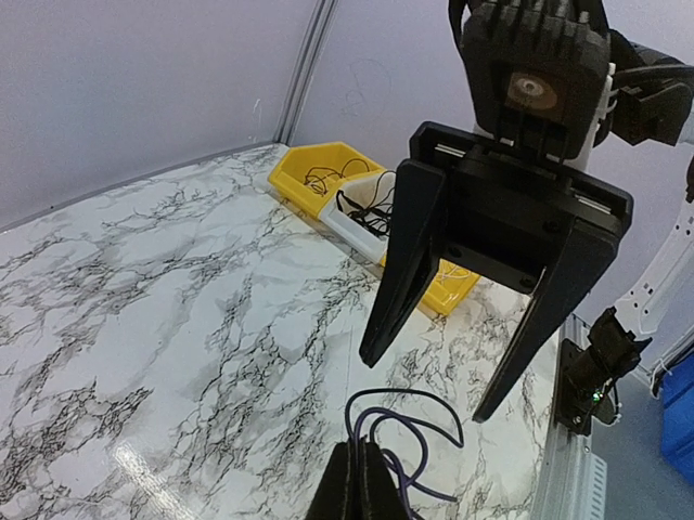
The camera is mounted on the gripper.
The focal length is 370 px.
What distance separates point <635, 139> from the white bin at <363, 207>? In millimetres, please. 463
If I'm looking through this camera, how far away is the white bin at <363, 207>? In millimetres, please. 601
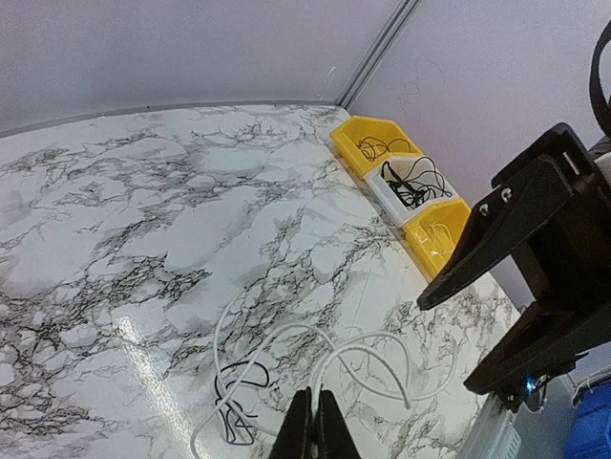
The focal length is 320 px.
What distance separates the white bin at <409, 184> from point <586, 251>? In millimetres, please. 557
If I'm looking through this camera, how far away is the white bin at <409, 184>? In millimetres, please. 644
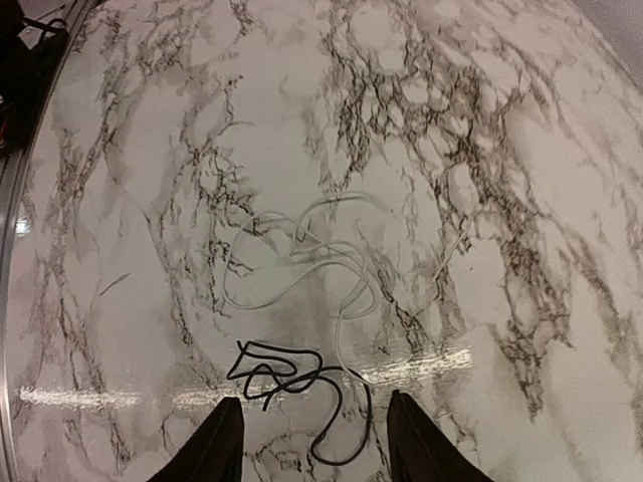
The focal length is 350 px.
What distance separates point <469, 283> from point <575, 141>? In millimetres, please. 180
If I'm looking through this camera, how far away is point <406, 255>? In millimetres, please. 211
